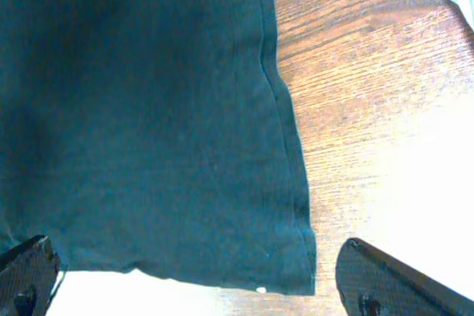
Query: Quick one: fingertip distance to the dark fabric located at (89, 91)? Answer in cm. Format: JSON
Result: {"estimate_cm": 27.3}
